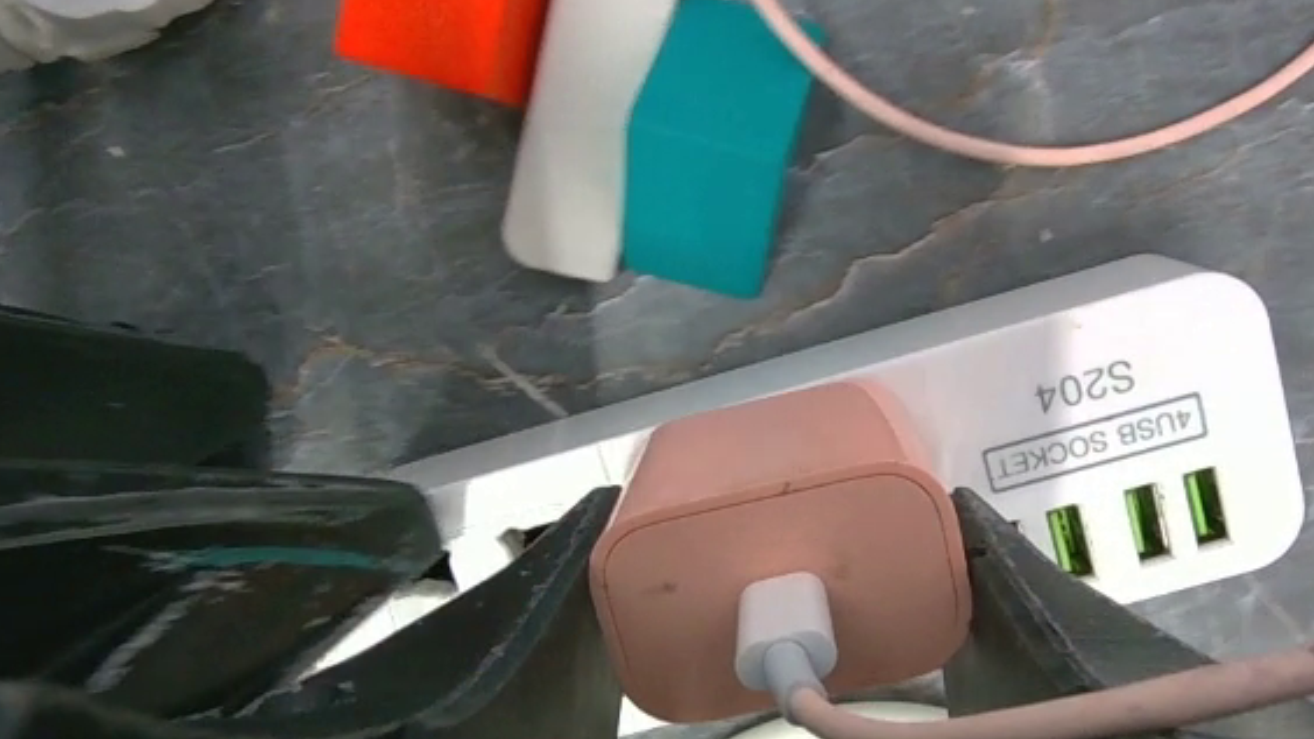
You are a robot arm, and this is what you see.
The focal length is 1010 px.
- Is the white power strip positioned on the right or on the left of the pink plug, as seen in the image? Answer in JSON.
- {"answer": "right"}
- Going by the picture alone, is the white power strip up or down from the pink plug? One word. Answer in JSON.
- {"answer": "up"}
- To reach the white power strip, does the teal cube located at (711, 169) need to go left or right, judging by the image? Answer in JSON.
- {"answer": "right"}
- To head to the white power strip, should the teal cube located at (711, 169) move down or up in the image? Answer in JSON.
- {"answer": "down"}
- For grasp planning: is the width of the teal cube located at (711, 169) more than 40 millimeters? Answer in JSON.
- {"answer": false}
